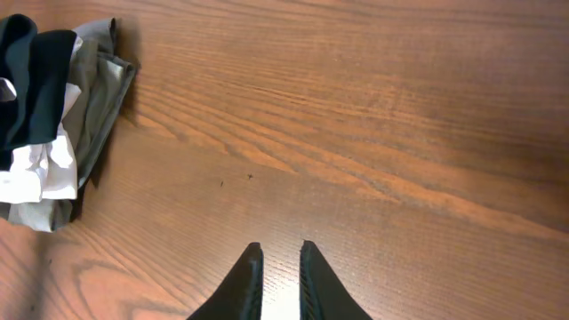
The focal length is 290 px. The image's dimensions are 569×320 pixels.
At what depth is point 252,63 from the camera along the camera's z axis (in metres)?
0.375

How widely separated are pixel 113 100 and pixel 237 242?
30.1cm

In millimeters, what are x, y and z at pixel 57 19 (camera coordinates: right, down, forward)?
(-467, -290, 594)

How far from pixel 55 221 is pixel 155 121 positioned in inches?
7.77

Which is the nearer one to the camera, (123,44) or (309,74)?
(309,74)

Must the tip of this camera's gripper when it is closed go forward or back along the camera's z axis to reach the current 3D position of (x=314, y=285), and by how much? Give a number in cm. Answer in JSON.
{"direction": "back", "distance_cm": 2.9}

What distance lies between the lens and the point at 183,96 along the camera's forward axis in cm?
40.5

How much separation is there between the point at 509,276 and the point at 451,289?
44 mm

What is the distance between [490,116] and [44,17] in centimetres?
83.3

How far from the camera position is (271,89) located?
0.353 meters

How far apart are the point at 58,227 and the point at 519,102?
0.573 metres

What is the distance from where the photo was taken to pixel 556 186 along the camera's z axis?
0.752 feet

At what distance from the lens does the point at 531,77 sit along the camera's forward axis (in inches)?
10.04

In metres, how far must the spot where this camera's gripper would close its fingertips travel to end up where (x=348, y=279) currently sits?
0.199

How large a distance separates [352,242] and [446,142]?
12.8 centimetres

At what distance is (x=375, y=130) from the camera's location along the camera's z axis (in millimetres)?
294

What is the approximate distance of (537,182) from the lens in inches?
9.22

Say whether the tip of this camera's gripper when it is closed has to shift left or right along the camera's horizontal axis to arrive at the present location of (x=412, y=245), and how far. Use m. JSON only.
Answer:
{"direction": "right", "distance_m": 0.116}

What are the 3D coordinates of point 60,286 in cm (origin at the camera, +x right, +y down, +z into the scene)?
(-31.2, 18.0, 40.1)

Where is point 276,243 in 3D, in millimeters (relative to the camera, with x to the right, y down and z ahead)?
(-5, 88, 301)

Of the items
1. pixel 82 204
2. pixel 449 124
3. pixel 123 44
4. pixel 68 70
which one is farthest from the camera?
pixel 123 44

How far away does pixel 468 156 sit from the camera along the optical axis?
0.257m

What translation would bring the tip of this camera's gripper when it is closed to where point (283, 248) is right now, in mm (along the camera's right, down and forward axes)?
(2, 58, 203)

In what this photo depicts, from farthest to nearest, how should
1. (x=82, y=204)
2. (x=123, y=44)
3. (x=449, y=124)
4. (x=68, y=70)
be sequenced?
(x=123, y=44) > (x=82, y=204) > (x=68, y=70) > (x=449, y=124)

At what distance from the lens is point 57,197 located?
1.248ft

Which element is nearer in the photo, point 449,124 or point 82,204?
point 449,124

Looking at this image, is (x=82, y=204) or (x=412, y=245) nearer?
(x=412, y=245)
